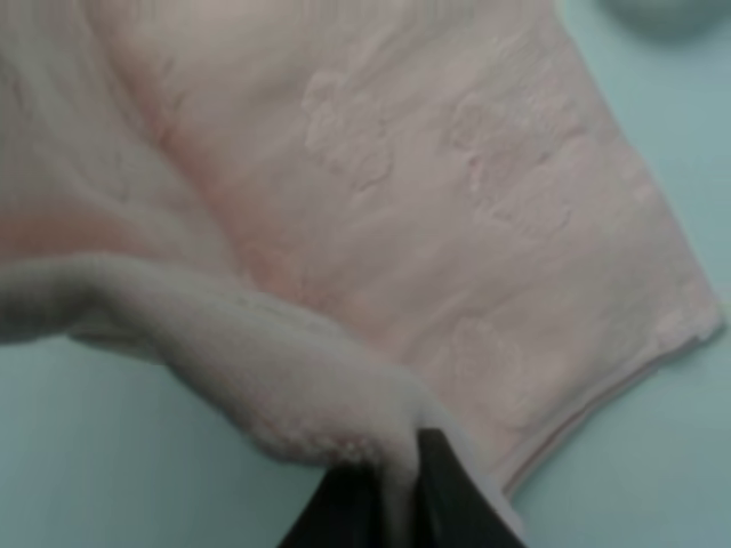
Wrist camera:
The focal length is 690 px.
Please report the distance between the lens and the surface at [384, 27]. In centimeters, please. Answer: 22.0
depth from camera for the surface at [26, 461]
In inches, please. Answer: 7.9
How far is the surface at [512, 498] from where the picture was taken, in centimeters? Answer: 22.9
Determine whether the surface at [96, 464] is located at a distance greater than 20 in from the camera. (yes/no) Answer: no
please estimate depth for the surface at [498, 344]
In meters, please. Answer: 0.226
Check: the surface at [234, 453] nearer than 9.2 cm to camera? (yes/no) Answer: no
